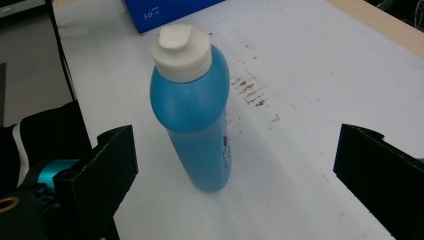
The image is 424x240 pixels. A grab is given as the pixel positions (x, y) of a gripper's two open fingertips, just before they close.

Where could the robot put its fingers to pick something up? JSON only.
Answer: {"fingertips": [[143, 112], [244, 51]]}

